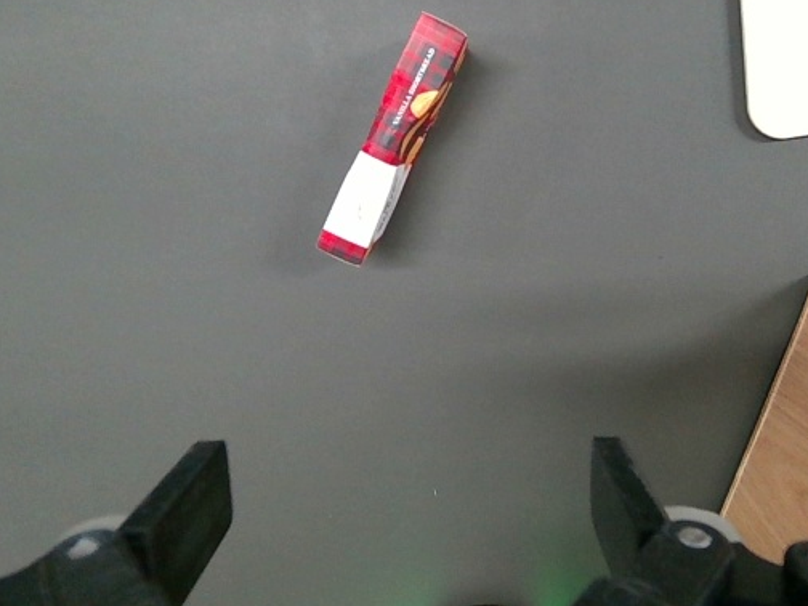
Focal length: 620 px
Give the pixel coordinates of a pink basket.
pink basket not found
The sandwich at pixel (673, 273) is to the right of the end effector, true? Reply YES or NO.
not visible
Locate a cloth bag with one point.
no cloth bag in view
